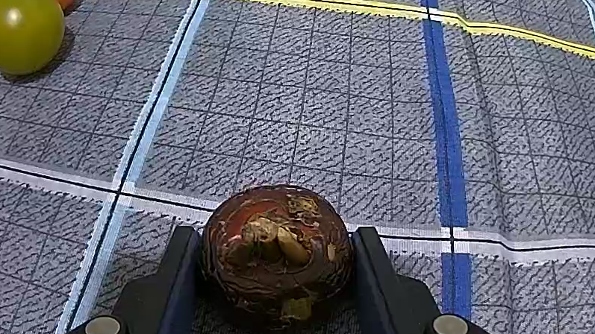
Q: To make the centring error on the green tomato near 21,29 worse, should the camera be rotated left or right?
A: Right.
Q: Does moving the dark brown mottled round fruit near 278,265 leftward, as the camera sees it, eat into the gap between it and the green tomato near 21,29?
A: Yes.
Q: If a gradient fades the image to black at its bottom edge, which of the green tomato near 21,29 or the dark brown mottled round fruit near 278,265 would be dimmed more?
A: The dark brown mottled round fruit.
